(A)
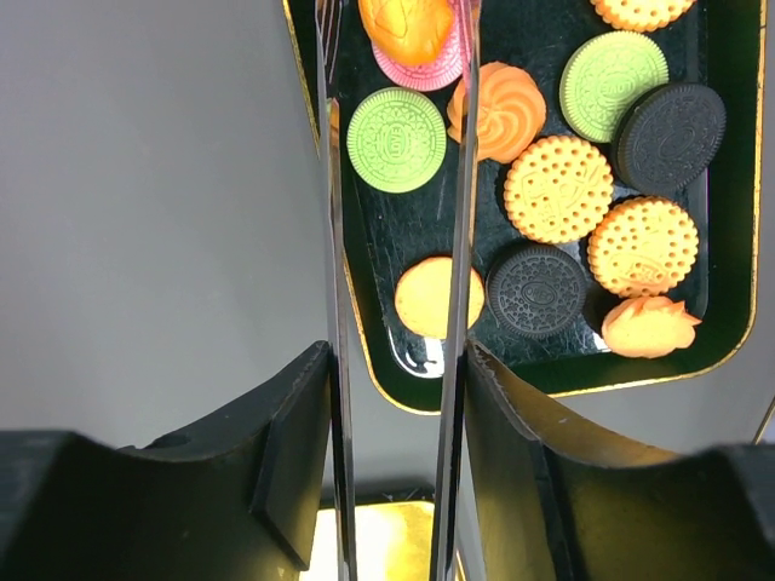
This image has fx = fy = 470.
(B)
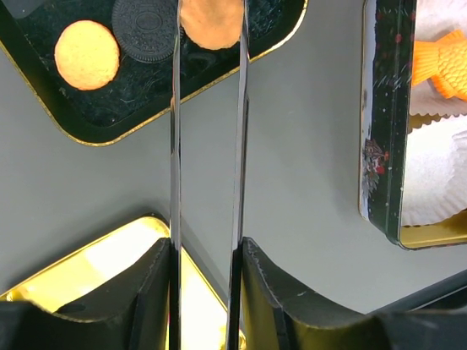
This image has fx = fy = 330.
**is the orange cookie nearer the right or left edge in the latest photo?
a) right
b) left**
b

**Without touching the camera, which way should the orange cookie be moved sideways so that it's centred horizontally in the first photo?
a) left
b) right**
a

